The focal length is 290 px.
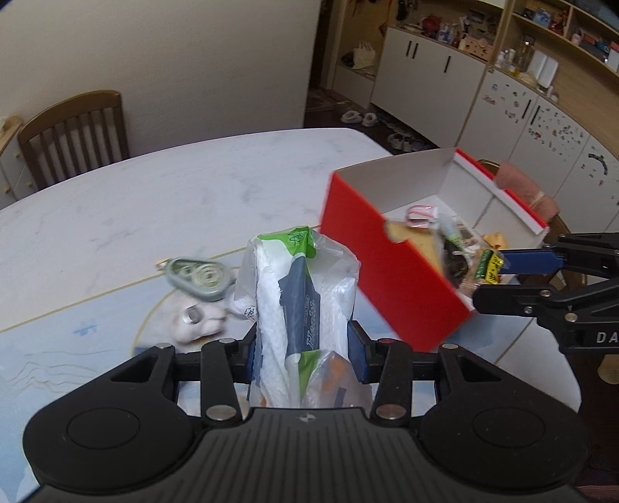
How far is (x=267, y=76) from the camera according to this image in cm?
109.3

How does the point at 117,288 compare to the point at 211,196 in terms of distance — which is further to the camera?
the point at 211,196

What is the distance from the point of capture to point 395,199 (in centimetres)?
43.2

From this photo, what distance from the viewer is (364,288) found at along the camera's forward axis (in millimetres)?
336

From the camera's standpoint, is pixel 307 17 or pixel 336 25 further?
pixel 336 25

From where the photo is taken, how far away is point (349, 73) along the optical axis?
249.0cm

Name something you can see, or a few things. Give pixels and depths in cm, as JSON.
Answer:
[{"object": "packet", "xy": [489, 267], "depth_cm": 16.0}, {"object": "grey-green tape dispenser", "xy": [199, 277], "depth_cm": 31.1}, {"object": "white tissue pack", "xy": [298, 290], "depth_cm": 11.9}, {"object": "marble table", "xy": [155, 197], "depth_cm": 40.5}, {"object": "open box", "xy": [391, 271], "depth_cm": 28.4}, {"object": "white plush", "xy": [194, 319], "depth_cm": 26.3}]

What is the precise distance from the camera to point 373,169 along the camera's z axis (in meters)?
0.349

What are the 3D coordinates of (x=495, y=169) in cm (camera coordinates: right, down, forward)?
(50.1, -23.4, 62.5)

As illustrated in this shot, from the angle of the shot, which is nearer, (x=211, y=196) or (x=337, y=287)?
(x=337, y=287)

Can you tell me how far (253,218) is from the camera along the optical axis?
0.402m

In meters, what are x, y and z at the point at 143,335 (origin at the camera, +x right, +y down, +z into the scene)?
(-0.176, 0.084, 0.270)

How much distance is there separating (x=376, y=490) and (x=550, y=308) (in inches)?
5.17

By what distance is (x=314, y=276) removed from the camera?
139 millimetres

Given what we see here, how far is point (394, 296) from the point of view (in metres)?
0.291

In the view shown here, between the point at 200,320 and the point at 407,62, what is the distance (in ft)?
8.130

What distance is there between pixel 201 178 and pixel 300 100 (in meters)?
1.054

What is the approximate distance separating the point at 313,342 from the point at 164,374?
6.1 centimetres
